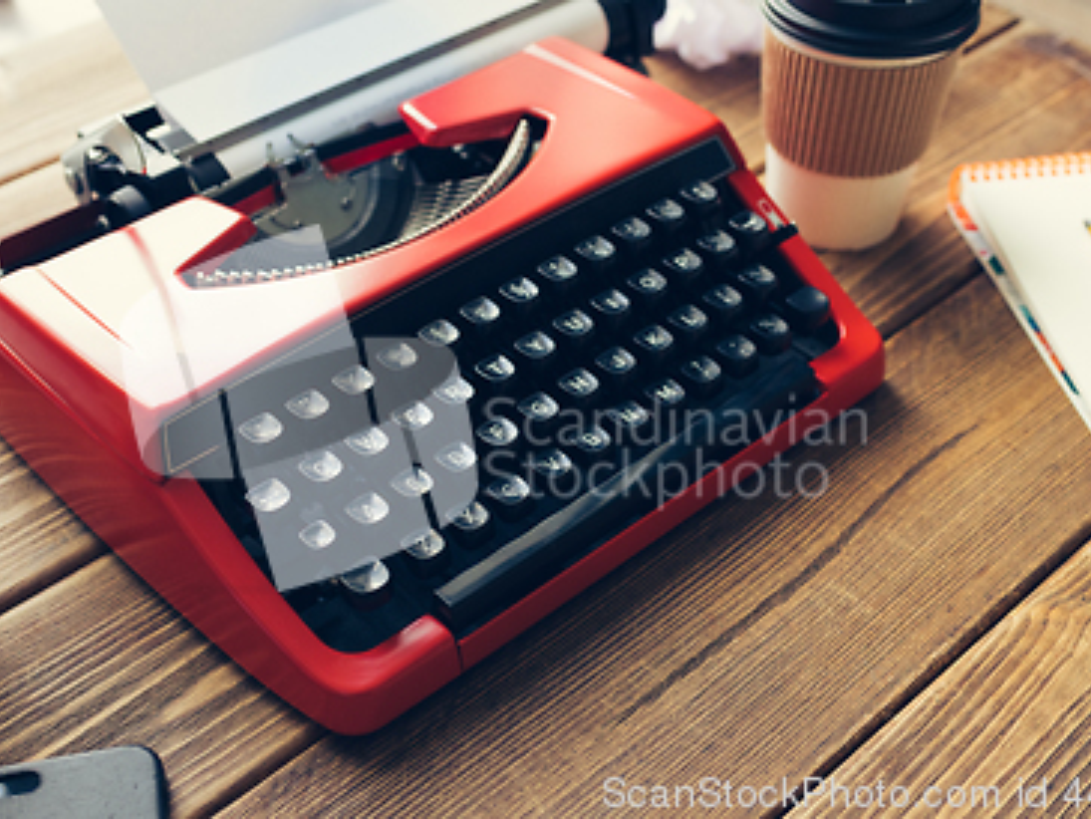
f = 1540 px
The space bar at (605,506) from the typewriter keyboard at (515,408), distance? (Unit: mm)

52 millimeters

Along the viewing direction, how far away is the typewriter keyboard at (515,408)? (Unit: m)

0.596 meters

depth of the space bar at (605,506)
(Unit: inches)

22.9 inches

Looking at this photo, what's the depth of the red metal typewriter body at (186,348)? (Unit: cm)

55.1 centimeters

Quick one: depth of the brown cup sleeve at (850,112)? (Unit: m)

0.675 meters

